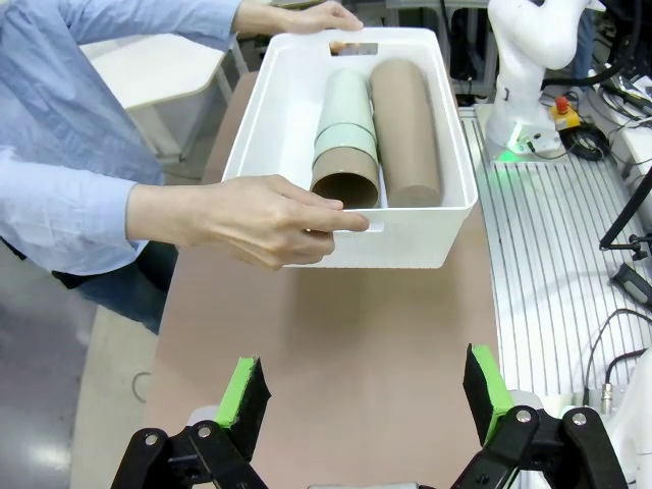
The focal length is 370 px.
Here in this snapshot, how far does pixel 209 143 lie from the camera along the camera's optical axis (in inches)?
90.28

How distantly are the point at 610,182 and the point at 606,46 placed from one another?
94.37 inches

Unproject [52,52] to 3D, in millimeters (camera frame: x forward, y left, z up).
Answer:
(413, 441, 320)

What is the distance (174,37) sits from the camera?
1.348m

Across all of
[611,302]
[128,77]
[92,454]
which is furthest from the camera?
[92,454]

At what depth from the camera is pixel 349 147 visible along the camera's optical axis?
16.70 inches

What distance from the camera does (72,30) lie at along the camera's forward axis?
43.9 cm

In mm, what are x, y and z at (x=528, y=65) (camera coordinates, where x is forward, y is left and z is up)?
(692, -466, 429)

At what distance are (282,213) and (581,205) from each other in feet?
2.776

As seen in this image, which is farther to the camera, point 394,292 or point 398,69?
point 394,292

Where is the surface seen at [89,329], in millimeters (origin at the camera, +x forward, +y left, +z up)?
(1735, 1323, -435)

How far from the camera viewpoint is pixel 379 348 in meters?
0.571

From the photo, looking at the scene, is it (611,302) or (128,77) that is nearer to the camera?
(611,302)

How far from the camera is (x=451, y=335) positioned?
0.561 meters

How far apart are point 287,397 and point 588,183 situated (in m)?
0.908

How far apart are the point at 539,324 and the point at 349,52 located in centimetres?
63.2

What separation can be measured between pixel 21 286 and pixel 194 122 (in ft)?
5.638

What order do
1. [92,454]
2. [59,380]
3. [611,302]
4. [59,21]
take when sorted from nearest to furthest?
1. [59,21]
2. [611,302]
3. [92,454]
4. [59,380]

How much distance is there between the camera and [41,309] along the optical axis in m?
1.851

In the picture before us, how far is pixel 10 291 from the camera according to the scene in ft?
6.468

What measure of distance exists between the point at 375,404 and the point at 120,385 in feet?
5.125

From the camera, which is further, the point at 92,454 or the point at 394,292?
the point at 92,454

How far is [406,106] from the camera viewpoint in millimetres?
468
